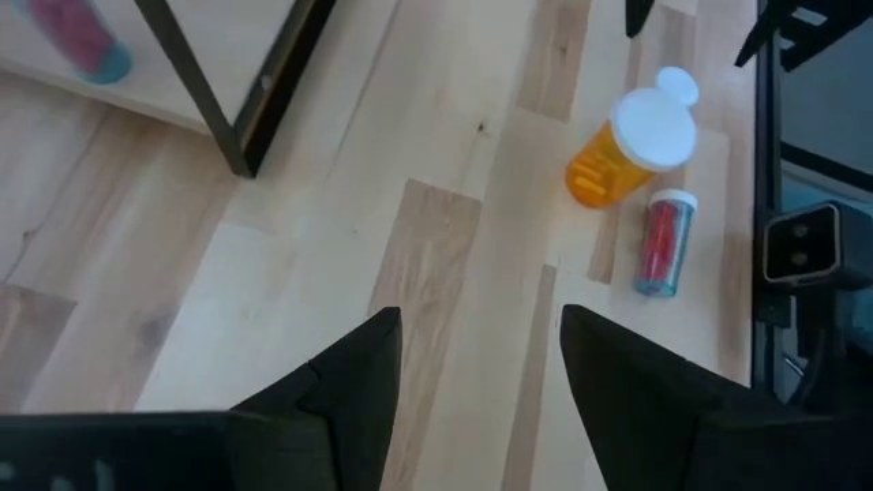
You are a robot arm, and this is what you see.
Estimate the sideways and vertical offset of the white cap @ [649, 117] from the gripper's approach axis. Right 0.096 m, up 0.042 m.
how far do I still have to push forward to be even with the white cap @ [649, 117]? Around 0.137 m.
